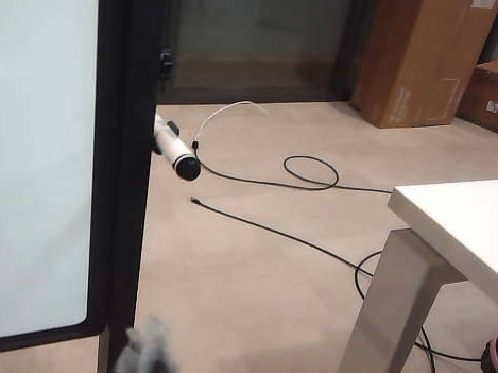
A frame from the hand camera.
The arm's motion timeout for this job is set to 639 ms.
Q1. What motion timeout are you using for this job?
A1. 639 ms

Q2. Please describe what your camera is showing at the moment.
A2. A pale floor with loose black cables on it, a white table at the right, a black-framed white panel at the left, a white cylindrical object with a dark end beside the panel, and cardboard boxes in the back.

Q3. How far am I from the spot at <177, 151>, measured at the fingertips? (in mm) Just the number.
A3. 199

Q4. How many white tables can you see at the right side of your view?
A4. Just one

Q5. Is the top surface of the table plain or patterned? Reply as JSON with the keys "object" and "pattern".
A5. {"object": "table top", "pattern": "plain"}

